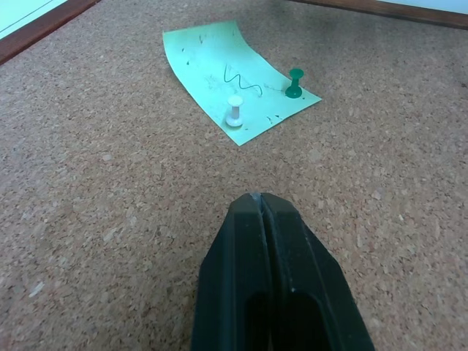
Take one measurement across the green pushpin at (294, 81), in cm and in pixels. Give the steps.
True size ≈ 1.4 cm
Opposite edges: (292, 98), (296, 68)
Apparent size = √((296 − 292)² + (98 − 68)²) = 30 px
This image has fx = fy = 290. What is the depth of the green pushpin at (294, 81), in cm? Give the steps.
Depth = focal length × true size ÷ apparent size = 290 × 1.4 ÷ 30 = 13.5 cm
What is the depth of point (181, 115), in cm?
13.6
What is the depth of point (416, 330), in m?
0.08
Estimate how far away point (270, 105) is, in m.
0.14
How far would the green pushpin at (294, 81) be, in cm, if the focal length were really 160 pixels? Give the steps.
Depth = focal length × true size ÷ apparent size = 160 × 1.4 ÷ 30 = 7.5 cm
